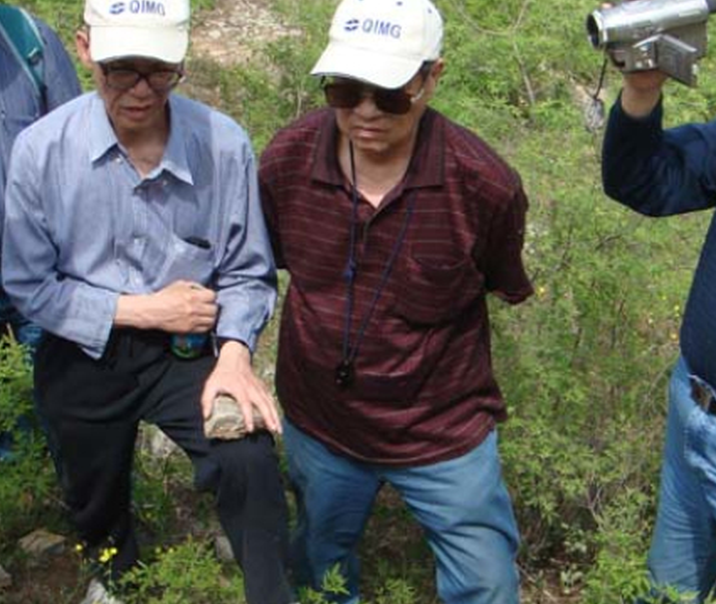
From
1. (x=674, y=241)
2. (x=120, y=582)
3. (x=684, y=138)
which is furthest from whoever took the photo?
(x=674, y=241)

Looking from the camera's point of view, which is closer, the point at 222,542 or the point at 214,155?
the point at 214,155

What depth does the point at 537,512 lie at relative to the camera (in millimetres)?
4184

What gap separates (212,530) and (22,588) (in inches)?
25.4

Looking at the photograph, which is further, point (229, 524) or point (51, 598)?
point (51, 598)

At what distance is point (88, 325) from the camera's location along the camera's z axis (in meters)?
3.11

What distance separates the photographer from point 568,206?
4.14 meters

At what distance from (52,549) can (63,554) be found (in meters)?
0.04

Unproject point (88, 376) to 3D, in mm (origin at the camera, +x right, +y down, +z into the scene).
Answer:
(-731, 201, 3211)

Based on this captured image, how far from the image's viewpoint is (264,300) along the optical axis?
320 cm

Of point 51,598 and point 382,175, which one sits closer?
point 382,175

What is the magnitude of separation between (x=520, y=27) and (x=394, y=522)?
10.5 feet

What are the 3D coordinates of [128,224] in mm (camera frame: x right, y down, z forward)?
(-606, -205, 3119)

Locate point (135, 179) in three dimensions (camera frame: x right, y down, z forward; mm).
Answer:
(-582, -322, 3087)

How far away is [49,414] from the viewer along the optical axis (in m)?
3.29

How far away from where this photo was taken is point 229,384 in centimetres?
303

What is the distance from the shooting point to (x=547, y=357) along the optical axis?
13.2ft

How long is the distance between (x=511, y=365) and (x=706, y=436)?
1.18 meters

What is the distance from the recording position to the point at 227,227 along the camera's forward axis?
125 inches

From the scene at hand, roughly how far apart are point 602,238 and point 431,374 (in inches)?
51.2

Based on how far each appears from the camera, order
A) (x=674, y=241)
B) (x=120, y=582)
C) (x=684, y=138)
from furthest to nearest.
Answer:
(x=674, y=241), (x=120, y=582), (x=684, y=138)

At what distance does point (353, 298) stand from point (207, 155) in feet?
1.80

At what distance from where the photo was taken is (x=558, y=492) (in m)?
4.12
